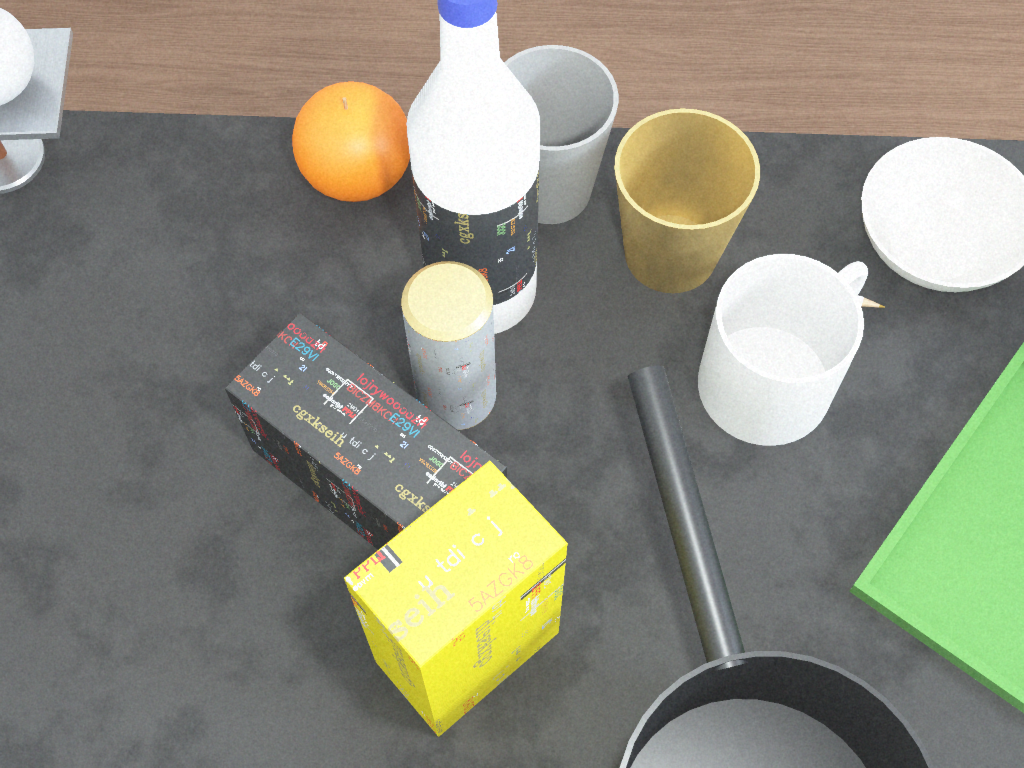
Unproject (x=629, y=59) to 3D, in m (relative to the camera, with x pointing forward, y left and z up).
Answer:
(2.072, -0.181, 0.499)

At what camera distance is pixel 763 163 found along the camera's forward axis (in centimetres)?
97.8

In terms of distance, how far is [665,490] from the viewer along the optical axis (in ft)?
2.47

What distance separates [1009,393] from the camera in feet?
2.93

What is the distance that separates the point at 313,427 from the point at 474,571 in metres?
0.17

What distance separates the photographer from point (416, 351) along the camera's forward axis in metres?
0.80

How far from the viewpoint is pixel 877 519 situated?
2.818 ft

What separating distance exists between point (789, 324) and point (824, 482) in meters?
0.11

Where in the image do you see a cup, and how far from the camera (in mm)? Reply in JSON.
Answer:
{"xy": [682, 189], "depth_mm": 931}

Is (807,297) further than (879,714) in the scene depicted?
Yes

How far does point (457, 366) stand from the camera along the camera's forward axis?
0.80 metres

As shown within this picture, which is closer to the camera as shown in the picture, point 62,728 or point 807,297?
point 62,728

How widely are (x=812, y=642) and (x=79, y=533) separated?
464mm

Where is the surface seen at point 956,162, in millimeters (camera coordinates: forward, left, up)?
(945, -312, 155)

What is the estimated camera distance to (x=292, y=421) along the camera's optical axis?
0.79 m

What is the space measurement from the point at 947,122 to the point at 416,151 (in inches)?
57.78

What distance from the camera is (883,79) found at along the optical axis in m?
2.05
